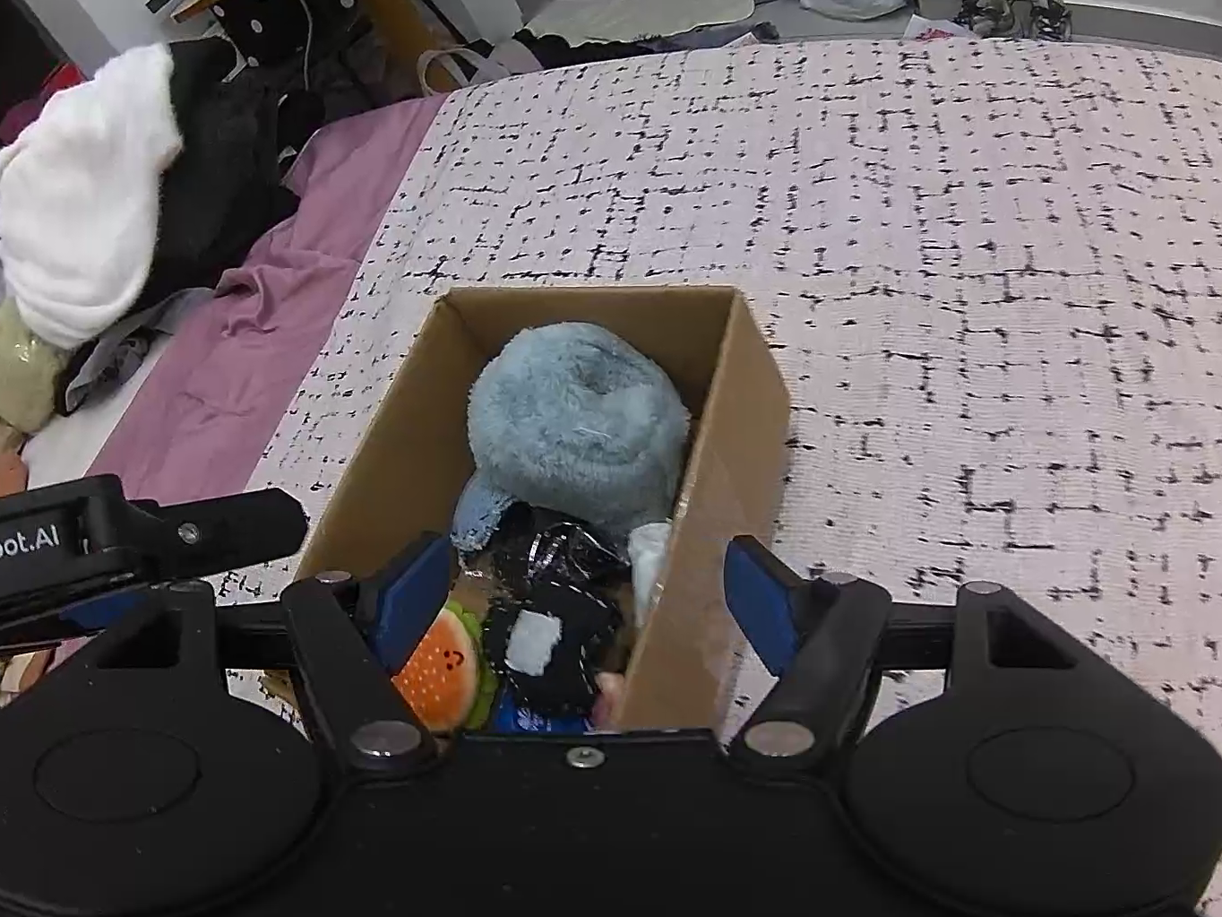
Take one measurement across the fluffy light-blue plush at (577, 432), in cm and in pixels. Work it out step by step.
Actual size ≈ 7.6 cm
Opposite edges: (552, 507), (613, 333)
Size in pixels = √((613 − 552)² + (507 − 333)²) = 184 px
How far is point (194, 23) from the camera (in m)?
1.224
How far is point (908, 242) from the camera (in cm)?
34.7
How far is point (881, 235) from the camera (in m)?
0.354
